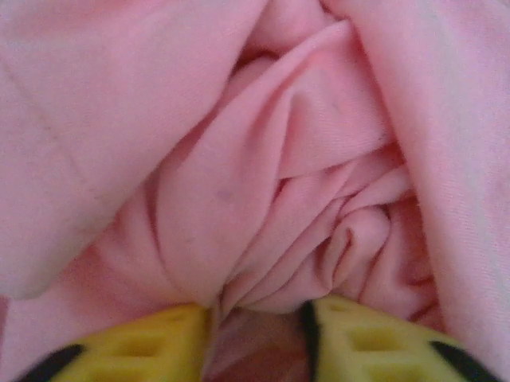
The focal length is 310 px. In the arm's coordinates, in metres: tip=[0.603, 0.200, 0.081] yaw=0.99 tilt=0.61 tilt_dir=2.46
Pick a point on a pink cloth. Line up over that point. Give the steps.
Pink cloth: at (264, 155)
Where the gripper would land: (255, 307)
Gap right in the picture ≈ 0.002 m
Gap up in the picture ≈ 0.041 m
Picture right, in the arm's axes = (cos(yaw), sin(yaw)) = (cos(0.99), sin(0.99)) = (0.549, 0.836)
Picture up, in the arm's axes = (-sin(yaw), cos(yaw)) = (-0.836, 0.549)
Move = gap right · picture right + gap up · picture up = 0.002 · (0.549, 0.836) + 0.041 · (-0.836, 0.549) = (-0.033, 0.024) m
Goal = tip + move = (0.603, 0.200) + (-0.033, 0.024) = (0.570, 0.224) m
Length of the move = √((-0.033)² + 0.024²) = 0.041 m
Lined up to begin with (within 0.02 m)? 0.041 ≥ 0.02, so no
